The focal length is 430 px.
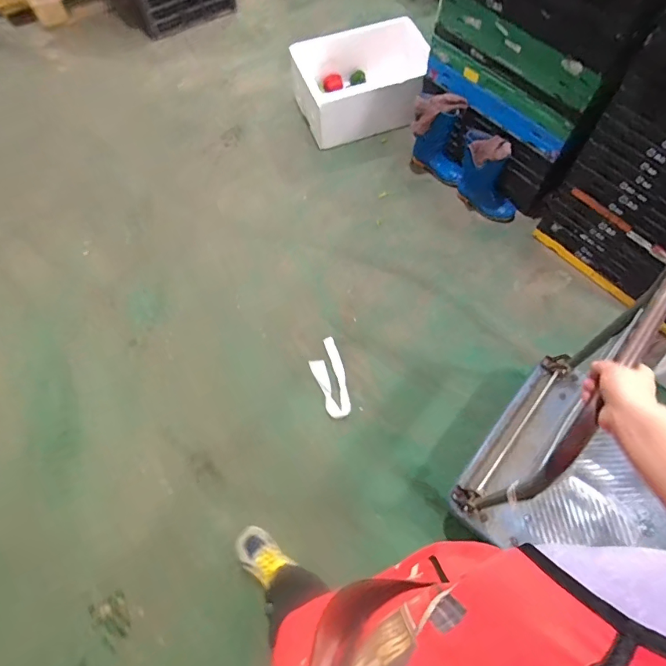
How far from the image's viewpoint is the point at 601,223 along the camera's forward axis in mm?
1329

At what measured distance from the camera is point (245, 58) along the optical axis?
6.269 feet

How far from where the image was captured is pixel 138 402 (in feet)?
4.462

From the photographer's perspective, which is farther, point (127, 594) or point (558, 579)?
point (127, 594)

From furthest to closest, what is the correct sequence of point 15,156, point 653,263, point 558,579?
point 15,156
point 653,263
point 558,579

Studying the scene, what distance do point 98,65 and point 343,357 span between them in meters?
1.632

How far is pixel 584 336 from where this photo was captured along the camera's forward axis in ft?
4.889

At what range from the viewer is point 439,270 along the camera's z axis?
159.4 centimetres

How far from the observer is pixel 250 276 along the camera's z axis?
5.036 ft

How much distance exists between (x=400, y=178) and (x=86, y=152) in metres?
1.234

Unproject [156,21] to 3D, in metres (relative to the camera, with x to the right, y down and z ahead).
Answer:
(-0.759, -1.337, 1.863)

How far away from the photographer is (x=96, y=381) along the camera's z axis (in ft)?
4.486

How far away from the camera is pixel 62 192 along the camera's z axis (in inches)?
64.47

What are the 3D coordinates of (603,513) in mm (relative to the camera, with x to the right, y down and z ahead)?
(662, 441, 1062)

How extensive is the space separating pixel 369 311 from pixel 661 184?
86.2 cm

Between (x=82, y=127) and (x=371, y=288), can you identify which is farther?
(x=82, y=127)

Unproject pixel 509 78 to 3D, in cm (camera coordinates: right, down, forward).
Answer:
(52.8, -76.2, 130.0)

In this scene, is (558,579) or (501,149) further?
(501,149)

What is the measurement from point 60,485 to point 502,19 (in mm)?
1799

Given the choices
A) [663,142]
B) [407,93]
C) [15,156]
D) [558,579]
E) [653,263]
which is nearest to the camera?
[558,579]

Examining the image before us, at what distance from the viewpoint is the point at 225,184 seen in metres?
1.692

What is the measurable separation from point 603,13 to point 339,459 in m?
1.305

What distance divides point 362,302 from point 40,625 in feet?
4.155
